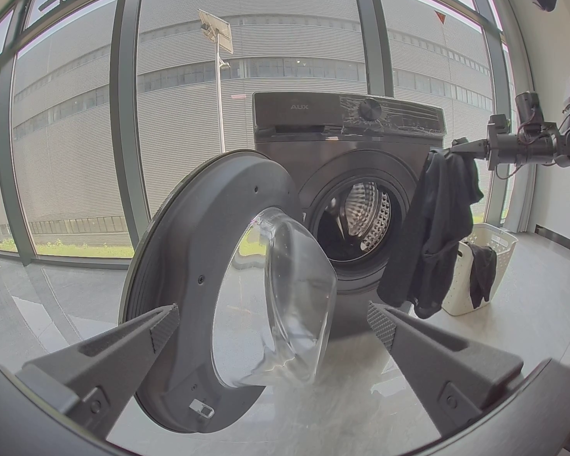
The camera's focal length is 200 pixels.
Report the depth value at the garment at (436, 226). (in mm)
Estimated at 333 mm.
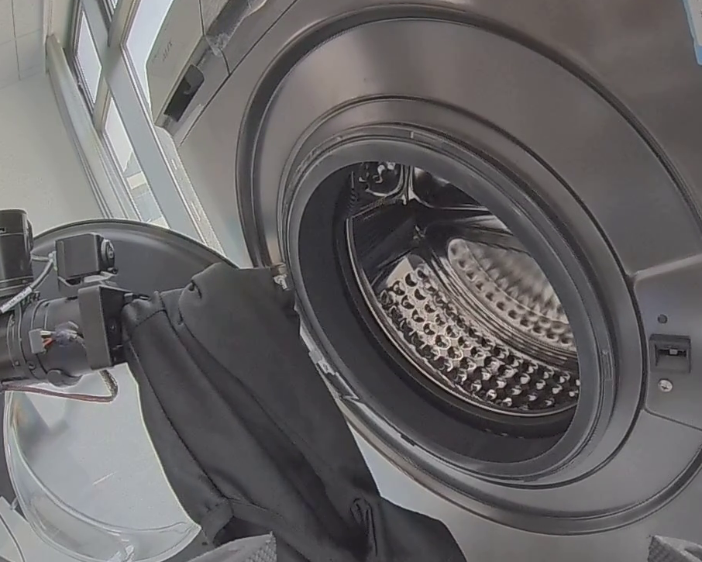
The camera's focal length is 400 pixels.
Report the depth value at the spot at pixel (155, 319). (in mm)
Estimated at 252 mm.
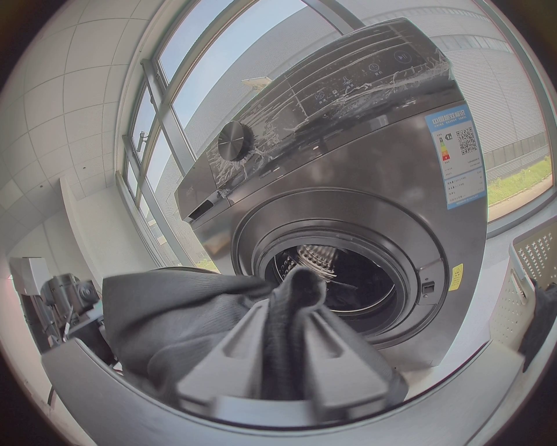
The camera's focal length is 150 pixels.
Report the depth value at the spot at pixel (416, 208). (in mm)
Estimated at 139 mm.
